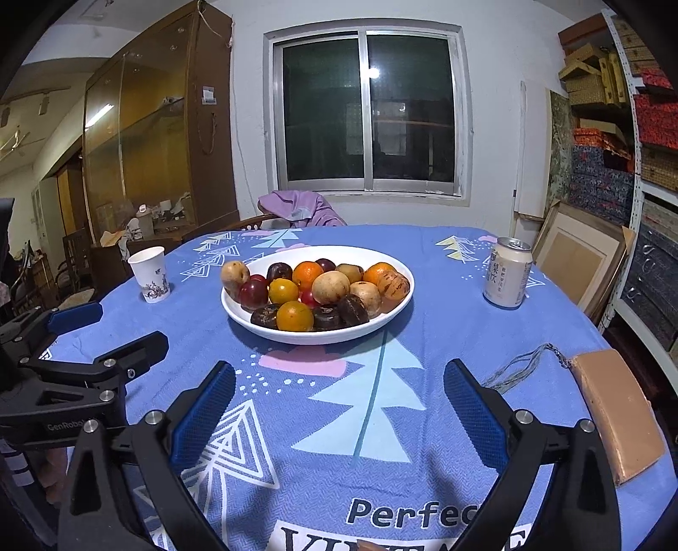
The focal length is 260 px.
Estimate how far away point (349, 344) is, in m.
0.28
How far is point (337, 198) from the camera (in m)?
1.43
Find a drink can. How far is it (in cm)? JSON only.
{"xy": [509, 266], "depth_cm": 29.2}
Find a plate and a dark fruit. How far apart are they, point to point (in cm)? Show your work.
Plate: pixel (304, 253), depth ≈ 44.9 cm
Dark fruit: pixel (351, 308), depth ≈ 25.8 cm
Offset in the image plane ≈ 10.9 cm
Depth offset = 44.9 − 25.8 = 19.1 cm
Distance = √(offset in the image plane² + depth offset²) = √(10.9² + 19.1²) = 22.0 cm
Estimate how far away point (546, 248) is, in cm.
108.8
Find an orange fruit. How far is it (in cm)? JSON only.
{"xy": [304, 274], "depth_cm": 33.6}
